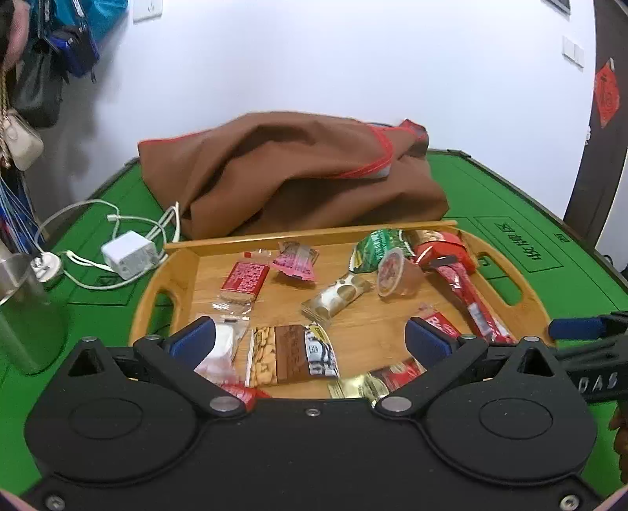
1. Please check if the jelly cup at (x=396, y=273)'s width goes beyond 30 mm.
Yes
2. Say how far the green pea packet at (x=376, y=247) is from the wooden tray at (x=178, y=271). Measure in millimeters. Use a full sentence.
The wooden tray at (x=178, y=271) lies at a distance from the green pea packet at (x=376, y=247) of about 208 mm.
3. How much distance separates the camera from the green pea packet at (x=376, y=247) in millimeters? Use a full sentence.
The camera depth at the green pea packet at (x=376, y=247) is 305 mm.
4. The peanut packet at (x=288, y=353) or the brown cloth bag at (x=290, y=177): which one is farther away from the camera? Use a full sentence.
Between the brown cloth bag at (x=290, y=177) and the peanut packet at (x=288, y=353), the one that lies farther from the camera is the brown cloth bag.
